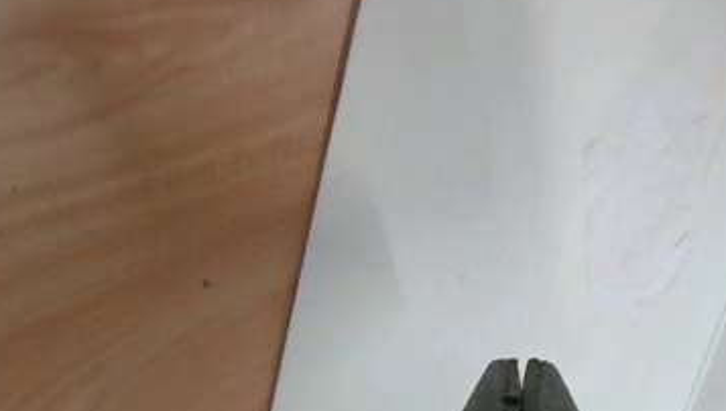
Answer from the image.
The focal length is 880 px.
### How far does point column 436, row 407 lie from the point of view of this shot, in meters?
Roughly 0.199 m from the viewpoint.

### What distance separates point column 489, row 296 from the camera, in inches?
Somewhere near 7.5 in.

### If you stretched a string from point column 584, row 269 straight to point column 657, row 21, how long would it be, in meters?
About 0.057 m apart.

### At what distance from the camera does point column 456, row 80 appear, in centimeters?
Roughly 17.1 cm.

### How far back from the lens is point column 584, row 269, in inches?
7.7 in, roughly.

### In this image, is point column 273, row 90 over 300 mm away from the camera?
Nope.

